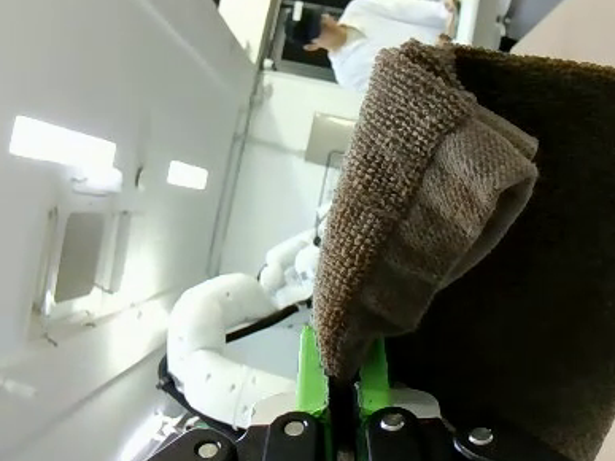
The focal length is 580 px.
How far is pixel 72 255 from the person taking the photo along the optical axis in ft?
10.248

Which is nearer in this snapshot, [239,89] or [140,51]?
[140,51]

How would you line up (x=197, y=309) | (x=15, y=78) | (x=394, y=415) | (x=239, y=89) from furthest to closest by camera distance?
(x=239, y=89)
(x=15, y=78)
(x=197, y=309)
(x=394, y=415)

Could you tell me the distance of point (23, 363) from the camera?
8.930ft

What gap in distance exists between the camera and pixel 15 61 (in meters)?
2.275

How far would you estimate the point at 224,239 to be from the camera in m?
6.075

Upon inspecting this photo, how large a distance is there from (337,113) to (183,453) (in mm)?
6241

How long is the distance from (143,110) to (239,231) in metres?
2.508

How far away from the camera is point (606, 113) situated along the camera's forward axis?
12.4cm

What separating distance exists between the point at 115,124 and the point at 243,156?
9.267 ft

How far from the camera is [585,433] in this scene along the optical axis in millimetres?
148

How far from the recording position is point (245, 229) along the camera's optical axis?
239.81 inches

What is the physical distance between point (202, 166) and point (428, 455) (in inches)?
205.99

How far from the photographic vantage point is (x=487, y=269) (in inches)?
5.30

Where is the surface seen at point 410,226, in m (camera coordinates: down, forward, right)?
(-0.001, 0.110, 0.020)

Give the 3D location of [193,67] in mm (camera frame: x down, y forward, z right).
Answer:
(-1299, 4489, -927)

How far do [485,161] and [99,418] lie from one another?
418.1cm

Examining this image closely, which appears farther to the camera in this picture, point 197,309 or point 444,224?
point 197,309

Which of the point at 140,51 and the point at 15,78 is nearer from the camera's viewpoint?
the point at 15,78

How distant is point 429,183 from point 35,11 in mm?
2738

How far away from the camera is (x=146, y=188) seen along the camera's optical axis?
403.8cm

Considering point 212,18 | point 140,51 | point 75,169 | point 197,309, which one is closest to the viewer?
point 197,309

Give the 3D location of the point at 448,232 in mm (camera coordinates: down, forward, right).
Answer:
(1, 108, 27)
